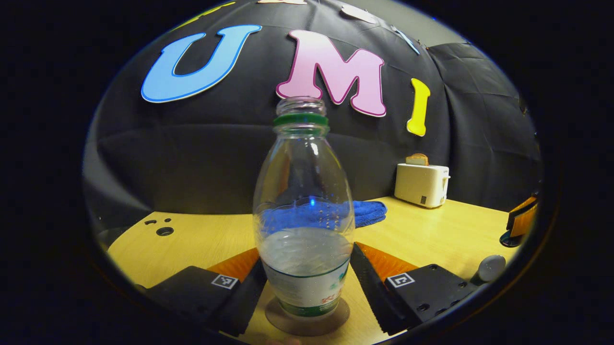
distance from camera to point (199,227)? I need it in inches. 7.4
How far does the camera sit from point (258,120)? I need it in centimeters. 20.6
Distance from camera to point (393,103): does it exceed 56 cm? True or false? False.
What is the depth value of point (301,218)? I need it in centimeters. 8.1
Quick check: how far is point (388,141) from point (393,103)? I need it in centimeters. 10.5
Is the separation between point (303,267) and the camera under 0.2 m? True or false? True.
